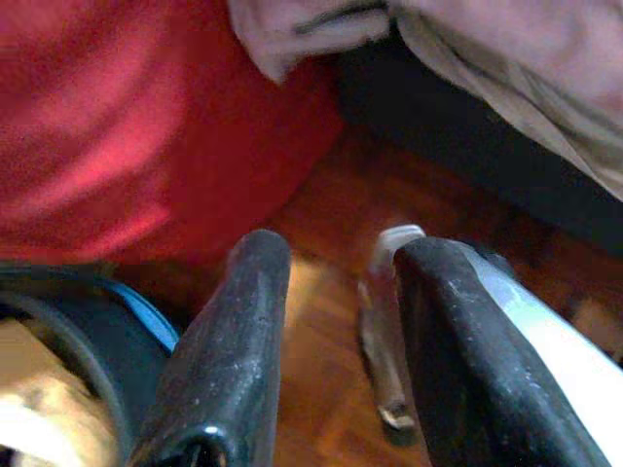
How far back from the lens is the red cushion at (117, 118)? No need to be exact. Answer in a sentence.
=> The red cushion at (117, 118) appears at a camera distance of 273 millimetres.
400 millimetres — is point (473, 73) closer than that to the camera? (yes/no)
=> yes
distance camera point (530, 37)
No need to be exact. Answer in a sentence.
=> Point (530, 37) is at a depth of 231 millimetres.
How distant is the red cushion at (117, 118) from point (37, 33)? No need to be exact. Answer in a sentence.
=> Point (37, 33) and the red cushion at (117, 118) sit about 85 millimetres from each other.
